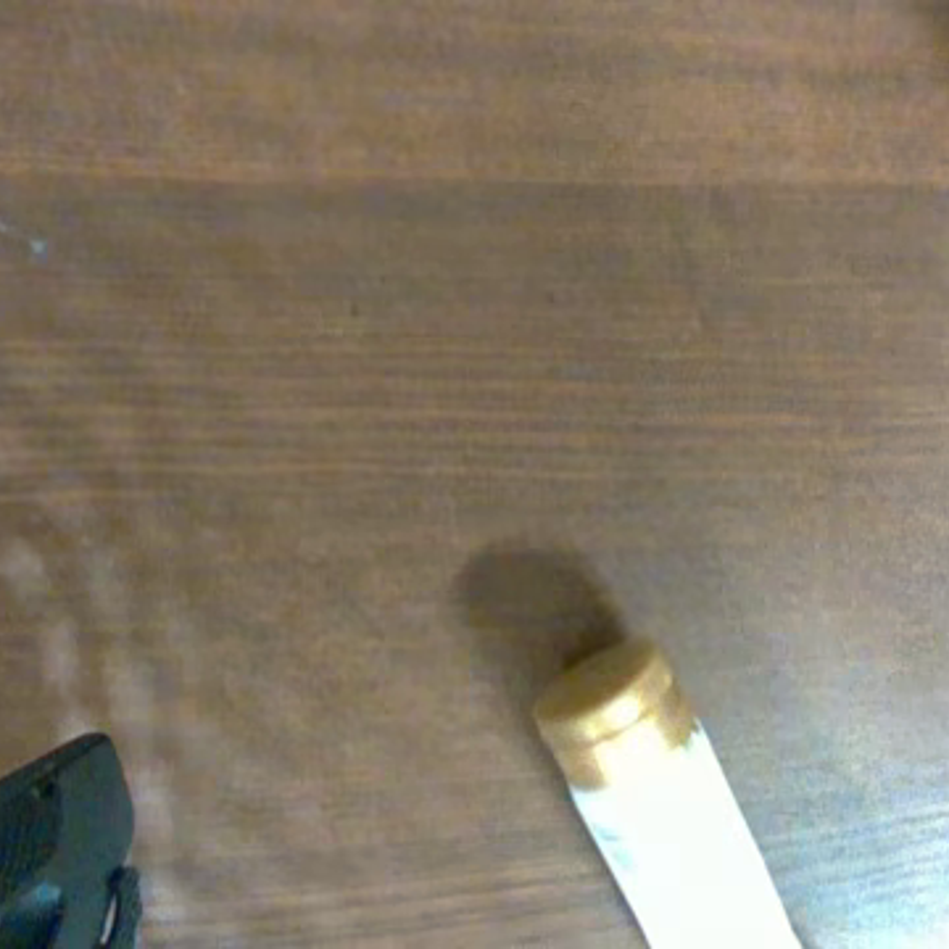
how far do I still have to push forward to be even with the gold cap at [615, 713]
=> ~133 mm.
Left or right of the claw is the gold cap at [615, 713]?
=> Right.
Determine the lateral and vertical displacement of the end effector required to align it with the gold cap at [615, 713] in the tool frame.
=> Right by 18 mm and down by 108 mm.
